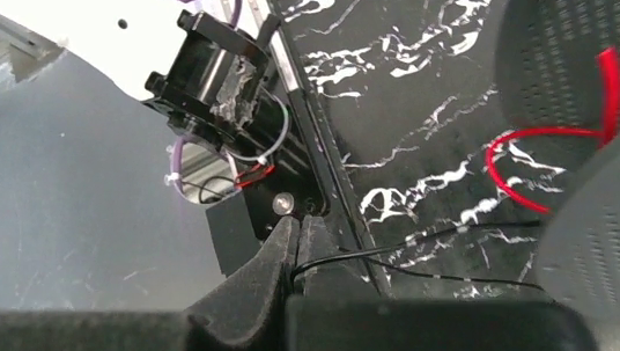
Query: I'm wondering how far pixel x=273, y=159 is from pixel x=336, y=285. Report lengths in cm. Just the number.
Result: 35.5
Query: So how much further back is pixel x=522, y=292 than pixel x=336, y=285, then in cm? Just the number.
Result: 25.1
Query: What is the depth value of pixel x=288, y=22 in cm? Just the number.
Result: 49.9
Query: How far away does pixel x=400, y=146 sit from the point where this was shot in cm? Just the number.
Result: 41.0
